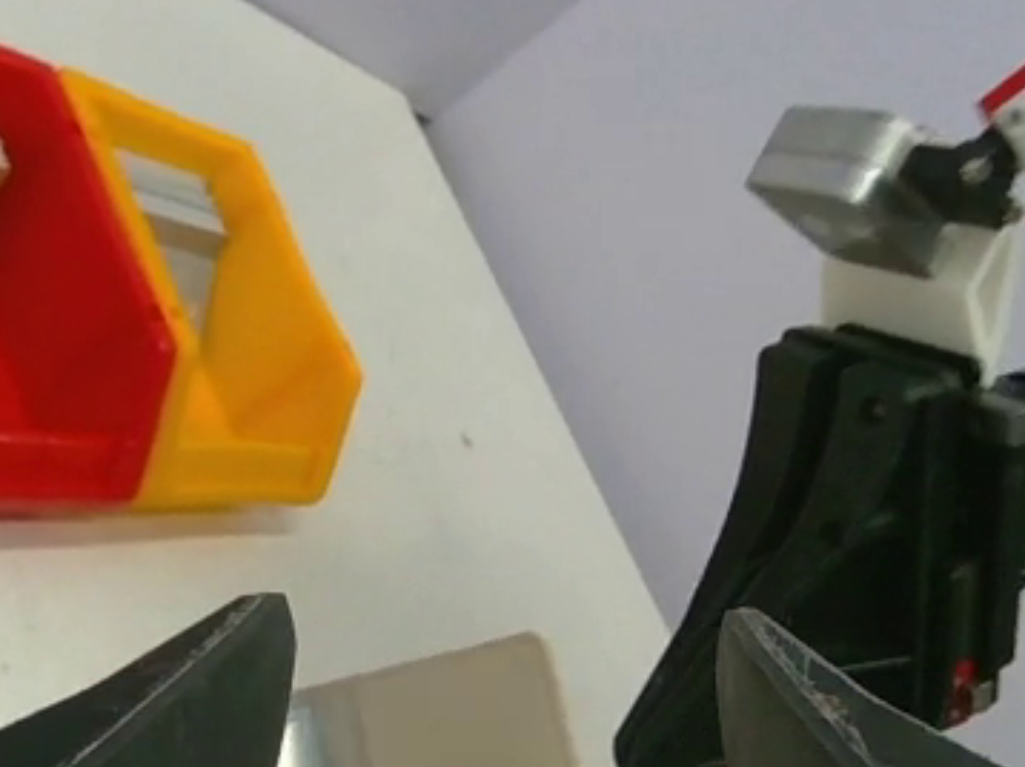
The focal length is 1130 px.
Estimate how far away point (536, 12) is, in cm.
100.5
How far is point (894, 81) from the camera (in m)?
0.884
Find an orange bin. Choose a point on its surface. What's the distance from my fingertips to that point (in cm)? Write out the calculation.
Where the fingertips would meet: pixel (500, 632), depth ≈ 14.9 cm
Orange bin: pixel (261, 402), depth ≈ 54.9 cm
Forward = object depth - fingertip depth = 54.9 - 14.9 = 40.0 cm
Right of the fingertips ≈ -12.9 cm
Down from the fingertips ≈ -6.6 cm
Straight-line distance = sqrt(forward^2 + right^2 + down^2) = sqrt(40.0^2 + (-12.9)^2 + (-6.6)^2) = 42.5 cm
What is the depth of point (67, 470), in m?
0.408
